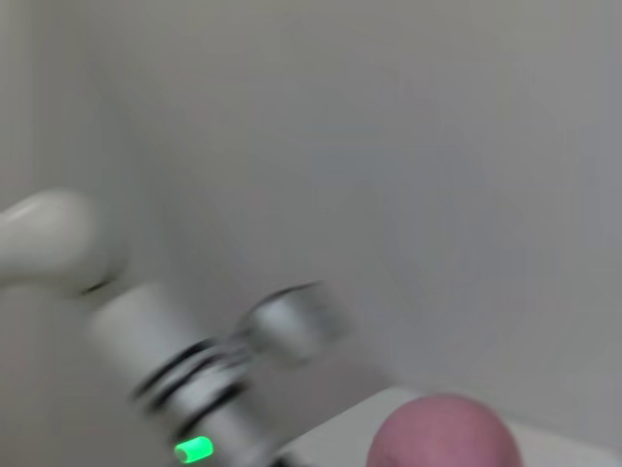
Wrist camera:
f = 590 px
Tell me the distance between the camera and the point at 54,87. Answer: 1071 mm
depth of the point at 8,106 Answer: 1071 mm
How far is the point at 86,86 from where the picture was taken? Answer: 1076 mm
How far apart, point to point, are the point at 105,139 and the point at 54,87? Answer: 124 mm
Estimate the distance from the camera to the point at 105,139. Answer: 1096 mm
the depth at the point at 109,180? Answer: 1114 mm
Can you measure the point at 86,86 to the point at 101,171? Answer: 156 mm
